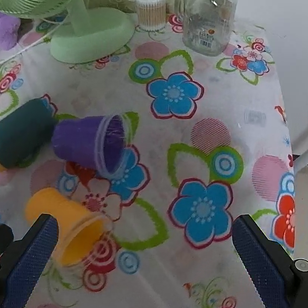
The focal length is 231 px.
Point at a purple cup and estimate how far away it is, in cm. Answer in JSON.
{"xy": [90, 143], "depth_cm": 23.9}
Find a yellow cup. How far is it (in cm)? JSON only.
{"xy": [68, 225], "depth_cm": 20.5}
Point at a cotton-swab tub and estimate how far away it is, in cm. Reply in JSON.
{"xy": [150, 10], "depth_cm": 36.8}
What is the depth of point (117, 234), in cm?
26.1
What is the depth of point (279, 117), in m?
0.31
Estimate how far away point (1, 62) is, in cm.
42.7
